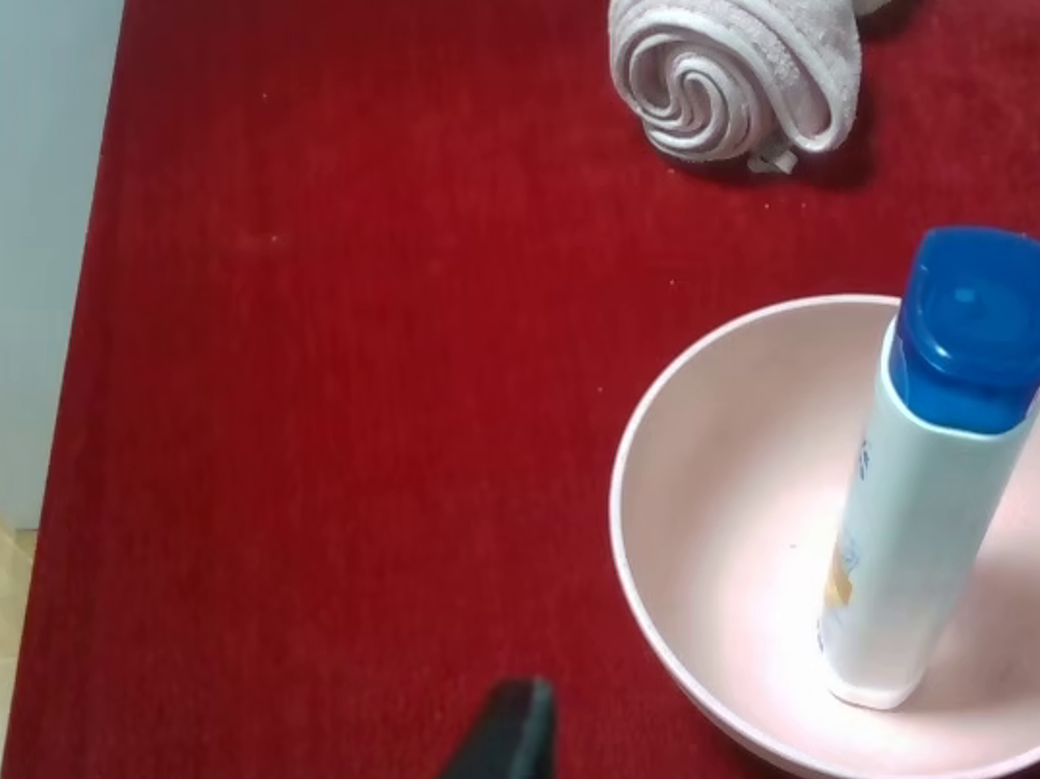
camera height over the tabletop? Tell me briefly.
The camera is at 34.3 cm.
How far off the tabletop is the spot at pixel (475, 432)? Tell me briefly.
It's 0.0 cm up.
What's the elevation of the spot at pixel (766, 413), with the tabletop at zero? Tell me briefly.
It's 2.7 cm up.
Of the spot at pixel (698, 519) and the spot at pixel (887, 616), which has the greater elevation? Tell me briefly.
It's the spot at pixel (887, 616).
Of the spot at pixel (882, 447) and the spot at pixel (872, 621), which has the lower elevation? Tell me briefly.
The spot at pixel (872, 621) is lower.
